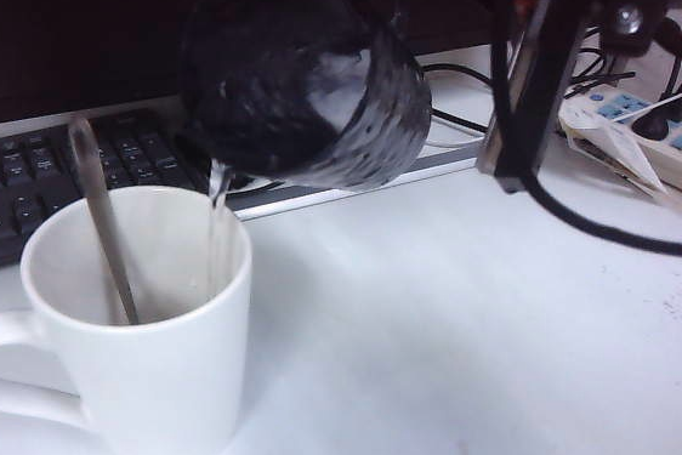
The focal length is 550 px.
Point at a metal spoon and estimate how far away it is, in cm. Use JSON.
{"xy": [81, 135], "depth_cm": 21.4}
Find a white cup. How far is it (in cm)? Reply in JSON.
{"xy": [157, 382], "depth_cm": 21.0}
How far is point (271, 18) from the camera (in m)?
0.18
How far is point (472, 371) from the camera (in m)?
0.33
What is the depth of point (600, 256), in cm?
41.6
